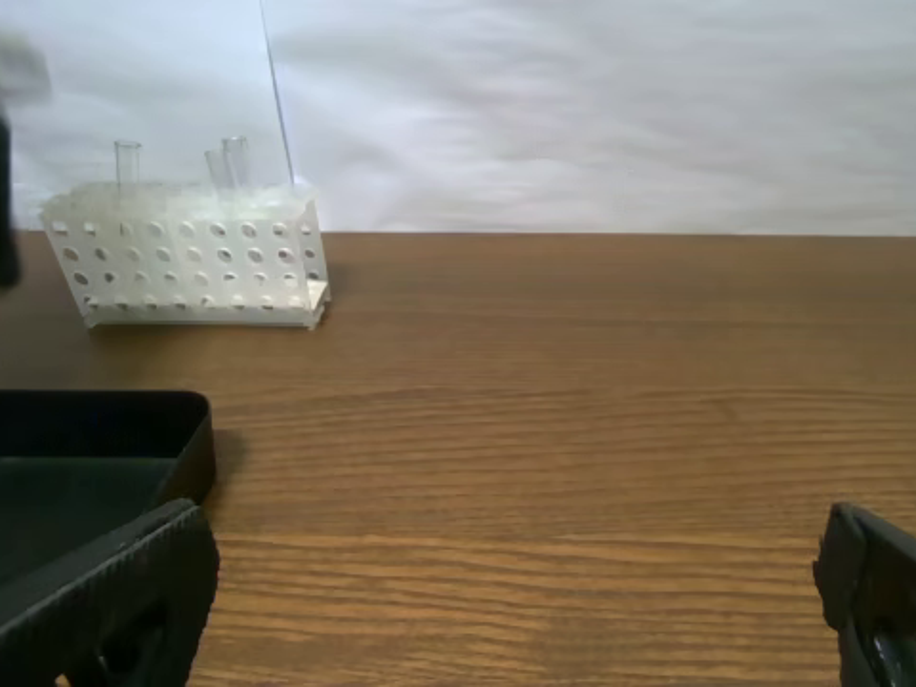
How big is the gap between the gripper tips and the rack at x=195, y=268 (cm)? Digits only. 43.0
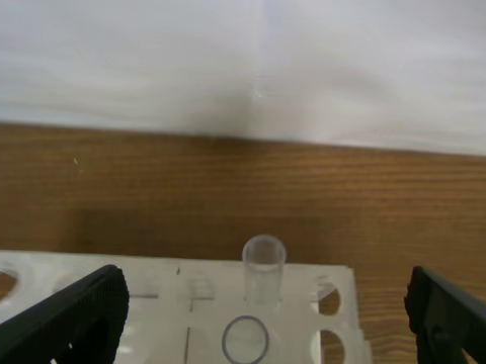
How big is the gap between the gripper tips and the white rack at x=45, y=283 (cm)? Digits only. 11.6
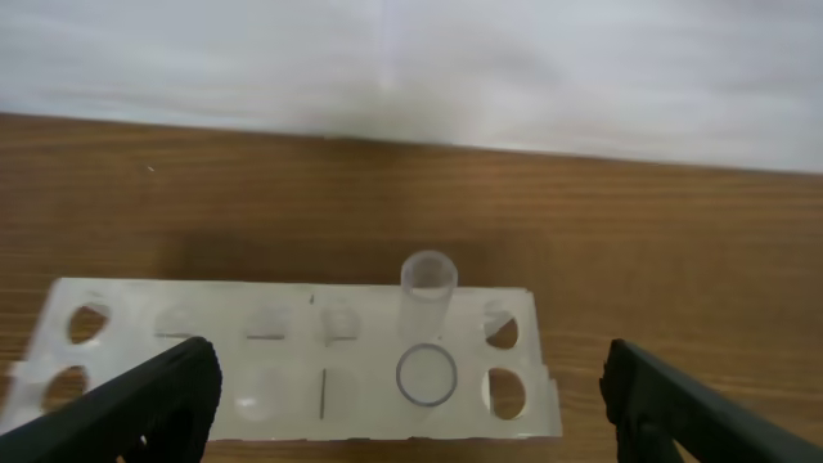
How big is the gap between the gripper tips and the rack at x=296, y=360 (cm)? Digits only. 6.9
